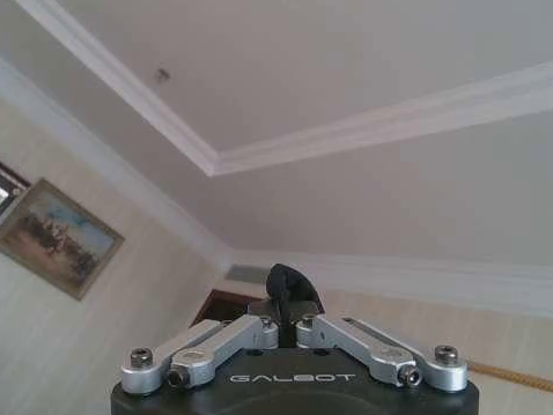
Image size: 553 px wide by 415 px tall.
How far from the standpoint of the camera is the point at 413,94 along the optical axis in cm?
183.1

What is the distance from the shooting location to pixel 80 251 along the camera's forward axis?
3.413 metres

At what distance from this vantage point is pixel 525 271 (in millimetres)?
2244

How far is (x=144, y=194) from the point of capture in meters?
3.716

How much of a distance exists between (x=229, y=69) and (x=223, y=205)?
4.436 ft

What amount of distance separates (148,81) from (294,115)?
97.2 centimetres

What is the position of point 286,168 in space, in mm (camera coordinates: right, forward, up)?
(51, 2522, 217)

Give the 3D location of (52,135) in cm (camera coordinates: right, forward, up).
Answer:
(-167.8, 332.7, 53.8)

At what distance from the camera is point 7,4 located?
2.440m

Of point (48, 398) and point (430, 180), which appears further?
point (48, 398)

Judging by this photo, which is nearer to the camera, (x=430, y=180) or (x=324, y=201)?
(x=430, y=180)

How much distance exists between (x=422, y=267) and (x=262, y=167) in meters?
1.090

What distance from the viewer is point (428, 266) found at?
2637 millimetres

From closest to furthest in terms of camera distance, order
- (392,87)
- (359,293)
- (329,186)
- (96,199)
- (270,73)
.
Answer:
1. (392,87)
2. (270,73)
3. (329,186)
4. (359,293)
5. (96,199)

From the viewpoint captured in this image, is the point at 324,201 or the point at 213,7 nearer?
the point at 213,7

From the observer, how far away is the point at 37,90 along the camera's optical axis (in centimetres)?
322.1

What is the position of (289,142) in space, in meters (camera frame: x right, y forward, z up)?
(0.069, 2.464, 0.349)

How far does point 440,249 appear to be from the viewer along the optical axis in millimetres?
2483

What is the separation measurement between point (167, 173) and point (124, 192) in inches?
19.46

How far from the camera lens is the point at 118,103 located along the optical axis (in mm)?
2809

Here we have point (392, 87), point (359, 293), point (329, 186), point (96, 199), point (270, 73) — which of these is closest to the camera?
point (392, 87)

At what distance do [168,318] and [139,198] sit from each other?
1051 millimetres

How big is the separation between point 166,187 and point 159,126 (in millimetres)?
918
